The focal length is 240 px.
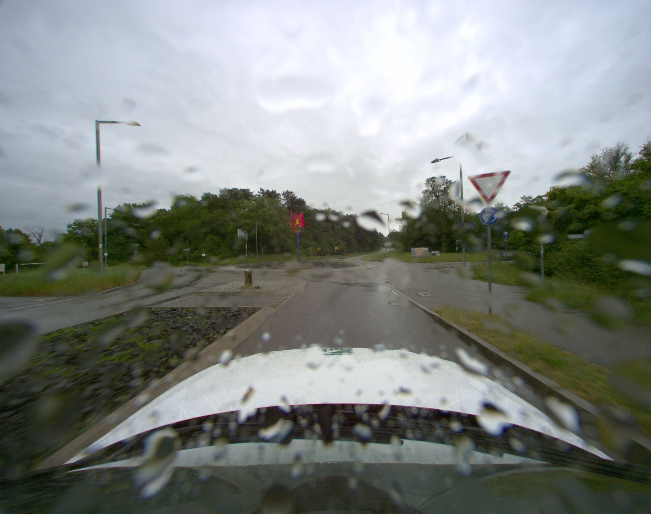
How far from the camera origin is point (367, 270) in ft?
73.8

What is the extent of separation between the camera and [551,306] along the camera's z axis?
7793mm

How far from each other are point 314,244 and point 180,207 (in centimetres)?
3843

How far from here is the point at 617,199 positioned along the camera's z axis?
17.7 m

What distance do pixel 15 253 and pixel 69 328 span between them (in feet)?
339

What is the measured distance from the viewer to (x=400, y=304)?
292 inches

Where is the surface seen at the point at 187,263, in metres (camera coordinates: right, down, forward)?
(-30.72, 1.65, 52.42)

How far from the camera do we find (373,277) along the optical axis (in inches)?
633

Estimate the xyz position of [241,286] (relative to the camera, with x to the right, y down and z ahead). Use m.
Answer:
(-3.83, 1.32, 10.53)

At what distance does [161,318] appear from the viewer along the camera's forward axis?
546 centimetres

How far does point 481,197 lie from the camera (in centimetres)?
559

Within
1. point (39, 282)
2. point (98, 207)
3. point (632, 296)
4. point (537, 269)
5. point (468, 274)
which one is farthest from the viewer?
point (537, 269)

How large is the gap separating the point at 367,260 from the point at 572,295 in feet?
131

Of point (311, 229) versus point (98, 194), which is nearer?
point (98, 194)

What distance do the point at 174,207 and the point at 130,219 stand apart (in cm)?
1017

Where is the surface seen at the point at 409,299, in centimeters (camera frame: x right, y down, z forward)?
(266, 145, 814)

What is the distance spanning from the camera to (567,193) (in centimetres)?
2021

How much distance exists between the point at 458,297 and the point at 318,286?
6.30m

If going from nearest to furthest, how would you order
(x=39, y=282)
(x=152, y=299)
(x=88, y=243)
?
1. (x=152, y=299)
2. (x=39, y=282)
3. (x=88, y=243)

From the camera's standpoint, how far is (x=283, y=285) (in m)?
11.4

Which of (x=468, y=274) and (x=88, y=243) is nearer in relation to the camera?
(x=468, y=274)

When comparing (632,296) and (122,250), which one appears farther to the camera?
(122,250)

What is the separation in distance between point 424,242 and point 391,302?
7611cm
